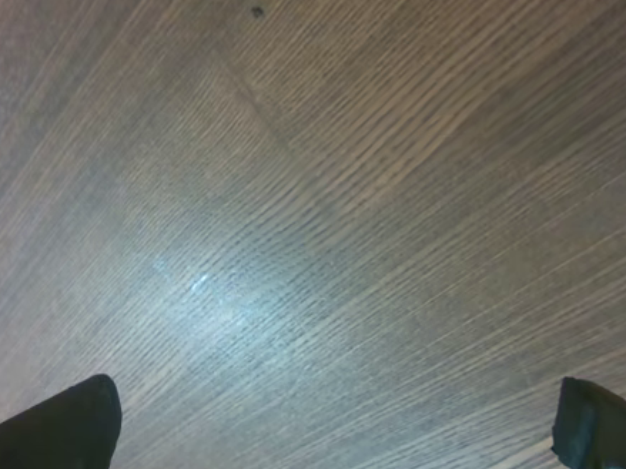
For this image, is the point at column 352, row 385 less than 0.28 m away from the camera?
Yes.
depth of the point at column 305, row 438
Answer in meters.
~0.232 m.
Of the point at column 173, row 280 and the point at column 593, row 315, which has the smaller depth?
The point at column 593, row 315.
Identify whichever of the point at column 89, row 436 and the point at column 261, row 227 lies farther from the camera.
The point at column 261, row 227.
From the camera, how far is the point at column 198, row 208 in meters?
~0.232 m.
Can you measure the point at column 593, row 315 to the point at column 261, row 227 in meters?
~0.144 m.
